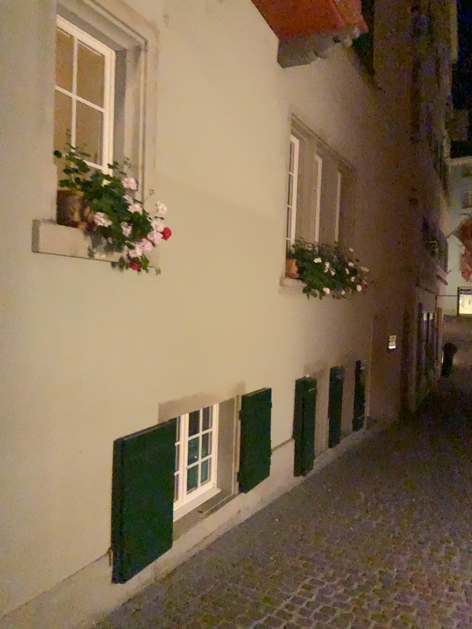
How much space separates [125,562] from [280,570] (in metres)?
1.12

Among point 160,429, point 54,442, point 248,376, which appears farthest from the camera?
point 248,376

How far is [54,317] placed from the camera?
257cm

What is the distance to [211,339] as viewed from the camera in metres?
4.07

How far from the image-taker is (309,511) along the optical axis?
4684mm

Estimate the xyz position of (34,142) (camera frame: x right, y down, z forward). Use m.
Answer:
(-0.92, -0.76, 2.41)

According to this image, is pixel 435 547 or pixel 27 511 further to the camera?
pixel 435 547

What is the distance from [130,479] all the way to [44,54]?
2274mm

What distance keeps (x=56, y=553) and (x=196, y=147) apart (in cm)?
269

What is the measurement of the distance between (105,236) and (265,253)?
2.34 metres

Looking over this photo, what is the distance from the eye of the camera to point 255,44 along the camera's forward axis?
175 inches

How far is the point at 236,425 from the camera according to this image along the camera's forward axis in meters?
4.55

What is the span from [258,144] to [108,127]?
1787mm

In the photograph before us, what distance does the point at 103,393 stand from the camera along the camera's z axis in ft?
9.64

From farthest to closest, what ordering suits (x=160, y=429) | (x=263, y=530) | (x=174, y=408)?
(x=263, y=530)
(x=174, y=408)
(x=160, y=429)

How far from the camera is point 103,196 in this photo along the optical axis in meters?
2.55

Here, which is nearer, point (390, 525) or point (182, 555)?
point (182, 555)

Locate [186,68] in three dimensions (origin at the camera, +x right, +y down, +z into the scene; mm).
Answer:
(-327, -1620, 3551)

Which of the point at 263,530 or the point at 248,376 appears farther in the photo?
the point at 248,376

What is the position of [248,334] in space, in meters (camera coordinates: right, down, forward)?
(0.12, 0.23, 4.59)

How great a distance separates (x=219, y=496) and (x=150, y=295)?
2.07 m

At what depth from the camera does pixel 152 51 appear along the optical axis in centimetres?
313

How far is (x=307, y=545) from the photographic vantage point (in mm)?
3980
